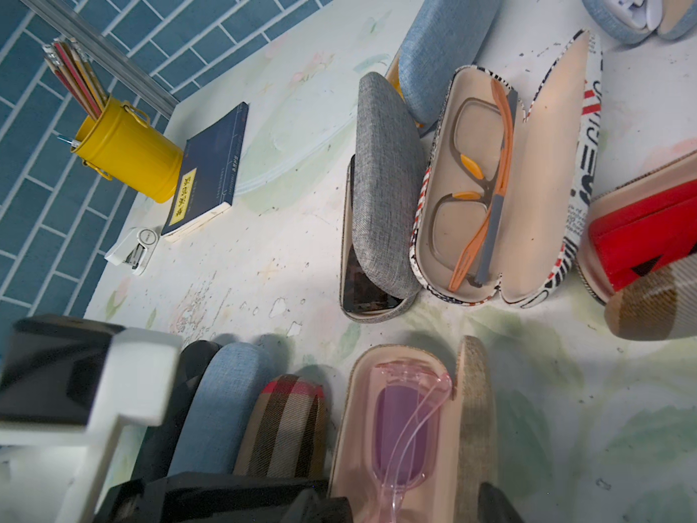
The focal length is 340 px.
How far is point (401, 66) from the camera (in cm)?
23.3
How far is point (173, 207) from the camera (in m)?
0.504
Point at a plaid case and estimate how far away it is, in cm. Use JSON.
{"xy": [287, 426], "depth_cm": 22.1}
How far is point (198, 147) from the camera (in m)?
0.541
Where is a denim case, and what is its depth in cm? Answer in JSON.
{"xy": [225, 404], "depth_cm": 25.6}
